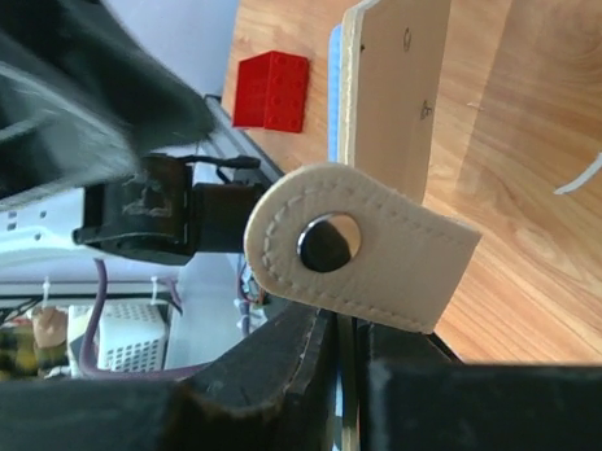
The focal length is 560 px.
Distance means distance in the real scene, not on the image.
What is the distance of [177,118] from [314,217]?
0.448 ft

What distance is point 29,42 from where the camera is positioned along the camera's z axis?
225 mm

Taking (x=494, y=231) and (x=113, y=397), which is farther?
(x=494, y=231)

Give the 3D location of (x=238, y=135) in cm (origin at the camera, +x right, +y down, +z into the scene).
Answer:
(-6.8, -10.1, 63.6)

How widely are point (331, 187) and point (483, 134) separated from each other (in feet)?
0.69

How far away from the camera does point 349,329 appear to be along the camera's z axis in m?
0.10

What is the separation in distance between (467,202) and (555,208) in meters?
0.06

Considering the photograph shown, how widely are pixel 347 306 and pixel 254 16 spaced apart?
1.896ft

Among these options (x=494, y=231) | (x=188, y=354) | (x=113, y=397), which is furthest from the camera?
(x=188, y=354)

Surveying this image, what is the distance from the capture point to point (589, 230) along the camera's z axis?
0.671 ft

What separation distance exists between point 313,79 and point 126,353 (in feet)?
1.95

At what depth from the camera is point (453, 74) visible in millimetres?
287

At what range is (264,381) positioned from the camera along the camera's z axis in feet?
0.26

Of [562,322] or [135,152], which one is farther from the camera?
[562,322]

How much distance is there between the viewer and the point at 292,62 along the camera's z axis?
1.500 ft

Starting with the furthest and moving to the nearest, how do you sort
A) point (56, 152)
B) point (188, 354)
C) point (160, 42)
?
point (188, 354), point (160, 42), point (56, 152)

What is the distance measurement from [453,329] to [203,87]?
1.879 ft

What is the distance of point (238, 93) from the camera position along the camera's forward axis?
1.736 ft

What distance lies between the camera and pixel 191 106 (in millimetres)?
195

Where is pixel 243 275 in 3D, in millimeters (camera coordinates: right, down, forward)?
(-56, 50, 575)

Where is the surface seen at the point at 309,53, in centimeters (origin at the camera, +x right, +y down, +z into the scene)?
(0.8, -14.4, 46.6)

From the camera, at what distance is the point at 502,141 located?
251 millimetres

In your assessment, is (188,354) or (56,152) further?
(188,354)
